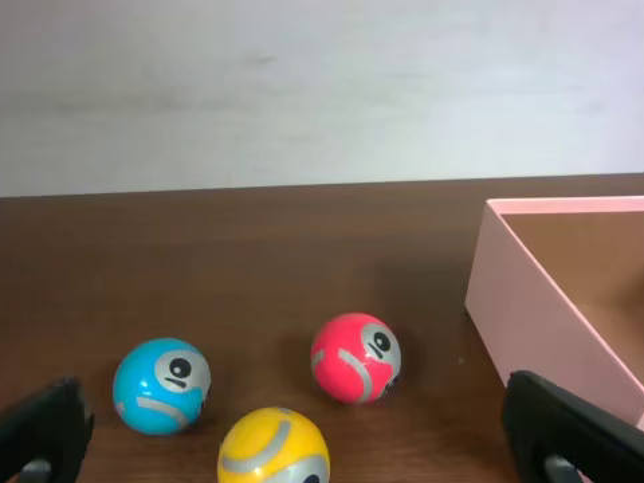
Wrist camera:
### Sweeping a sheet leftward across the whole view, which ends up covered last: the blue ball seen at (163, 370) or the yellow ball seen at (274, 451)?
the blue ball

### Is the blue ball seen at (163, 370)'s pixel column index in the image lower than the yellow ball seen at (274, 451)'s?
yes

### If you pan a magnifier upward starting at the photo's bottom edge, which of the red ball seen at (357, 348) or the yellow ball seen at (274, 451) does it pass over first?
the yellow ball

